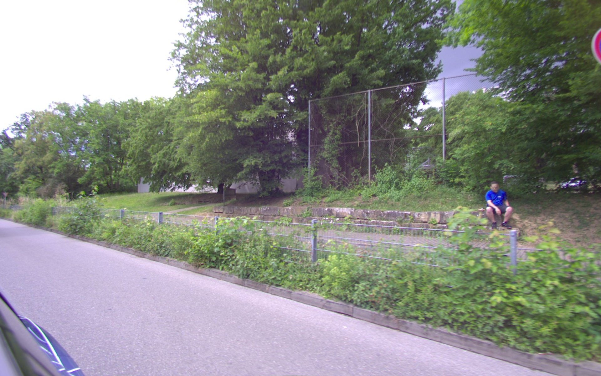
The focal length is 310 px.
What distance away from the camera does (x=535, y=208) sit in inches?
350

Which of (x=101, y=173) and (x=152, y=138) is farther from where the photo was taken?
(x=101, y=173)

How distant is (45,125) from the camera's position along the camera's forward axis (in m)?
48.7

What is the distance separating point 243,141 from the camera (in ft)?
63.9

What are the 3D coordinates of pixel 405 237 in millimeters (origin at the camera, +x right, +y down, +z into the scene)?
(3362, 1502, 9601)

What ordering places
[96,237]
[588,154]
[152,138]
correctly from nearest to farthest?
1. [588,154]
2. [96,237]
3. [152,138]

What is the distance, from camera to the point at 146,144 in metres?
30.2

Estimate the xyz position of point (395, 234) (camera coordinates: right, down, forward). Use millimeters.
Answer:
(3171, 1473, 9893)

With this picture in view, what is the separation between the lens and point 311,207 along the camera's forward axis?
13018 mm

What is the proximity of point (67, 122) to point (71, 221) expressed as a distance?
41.3m

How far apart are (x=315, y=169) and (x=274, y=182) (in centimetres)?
215

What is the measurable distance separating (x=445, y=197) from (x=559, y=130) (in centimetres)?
352

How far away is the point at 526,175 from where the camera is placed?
10.0 metres

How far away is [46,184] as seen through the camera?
54781 mm

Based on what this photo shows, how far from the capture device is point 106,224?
10.0 m

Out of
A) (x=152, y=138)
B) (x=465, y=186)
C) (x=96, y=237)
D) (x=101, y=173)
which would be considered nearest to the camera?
(x=96, y=237)

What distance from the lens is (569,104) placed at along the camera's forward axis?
764 centimetres

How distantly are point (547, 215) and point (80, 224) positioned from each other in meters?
14.4

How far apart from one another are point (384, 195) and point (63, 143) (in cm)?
4813

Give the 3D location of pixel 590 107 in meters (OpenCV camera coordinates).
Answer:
(7.30, -1.91, 7.73)

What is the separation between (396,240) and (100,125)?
4631 cm

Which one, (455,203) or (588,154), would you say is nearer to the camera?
(588,154)

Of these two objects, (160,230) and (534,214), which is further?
(534,214)
